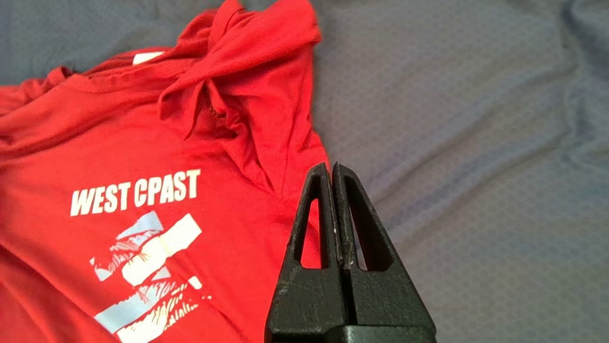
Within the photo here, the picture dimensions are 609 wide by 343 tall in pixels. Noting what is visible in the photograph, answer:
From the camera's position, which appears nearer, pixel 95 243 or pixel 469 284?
pixel 469 284

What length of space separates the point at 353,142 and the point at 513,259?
0.15 meters

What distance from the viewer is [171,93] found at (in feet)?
0.75

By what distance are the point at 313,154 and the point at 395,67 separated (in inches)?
3.95

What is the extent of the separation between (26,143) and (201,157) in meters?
0.19

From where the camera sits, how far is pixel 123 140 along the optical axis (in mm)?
296

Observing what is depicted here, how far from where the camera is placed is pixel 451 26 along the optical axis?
250 millimetres

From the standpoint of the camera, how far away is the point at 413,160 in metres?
0.24

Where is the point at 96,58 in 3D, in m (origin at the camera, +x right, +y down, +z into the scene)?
(-0.215, -0.117, 0.312)

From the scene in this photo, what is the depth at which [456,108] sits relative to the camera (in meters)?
0.24

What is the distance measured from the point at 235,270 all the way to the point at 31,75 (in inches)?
12.47

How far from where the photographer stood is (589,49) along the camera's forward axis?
231mm

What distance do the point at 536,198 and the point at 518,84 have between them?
0.09 m

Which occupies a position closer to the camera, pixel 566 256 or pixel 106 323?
pixel 566 256

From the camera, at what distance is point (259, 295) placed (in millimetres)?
247

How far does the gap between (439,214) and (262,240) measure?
0.466 ft

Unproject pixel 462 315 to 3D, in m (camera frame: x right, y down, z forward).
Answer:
(0.119, 0.107, 0.228)

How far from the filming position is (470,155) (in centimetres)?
23.7

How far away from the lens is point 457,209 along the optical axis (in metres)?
0.23

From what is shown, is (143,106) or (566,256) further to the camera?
(143,106)

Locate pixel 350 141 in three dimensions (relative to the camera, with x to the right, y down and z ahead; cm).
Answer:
(3.8, -2.6, 25.8)
